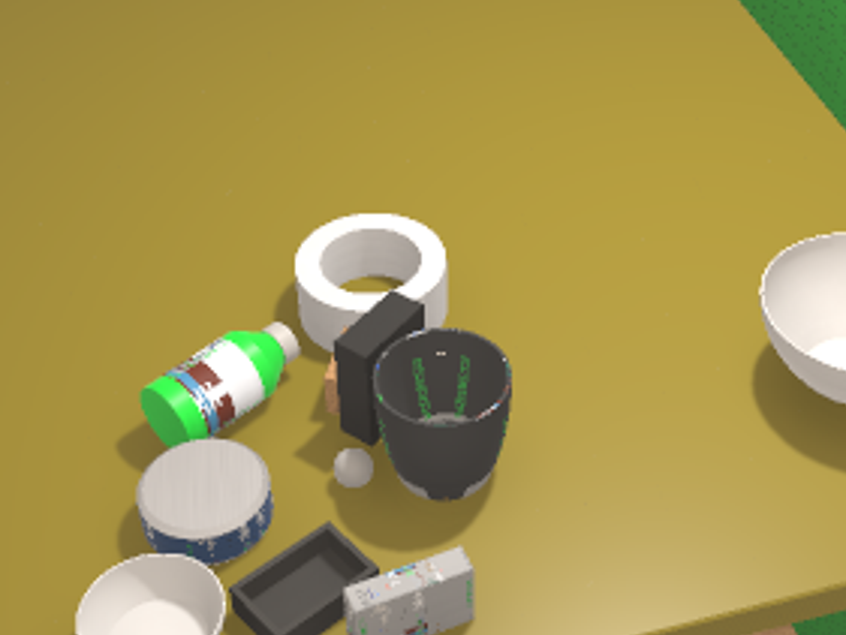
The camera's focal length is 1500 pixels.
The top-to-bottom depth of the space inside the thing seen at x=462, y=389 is 7.6 centimeters.
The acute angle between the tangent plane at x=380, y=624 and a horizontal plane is 90°.
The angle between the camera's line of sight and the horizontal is 43°.
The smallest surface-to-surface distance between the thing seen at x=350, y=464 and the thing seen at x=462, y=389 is 1.2 centimeters.
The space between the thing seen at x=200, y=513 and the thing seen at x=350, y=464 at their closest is 4.3 centimeters.
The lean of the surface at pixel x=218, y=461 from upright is 90°.
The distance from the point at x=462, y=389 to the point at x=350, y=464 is 9.5 centimeters.
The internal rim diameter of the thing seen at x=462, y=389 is 8.5 centimeters.
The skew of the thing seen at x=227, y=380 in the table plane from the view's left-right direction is 46°.
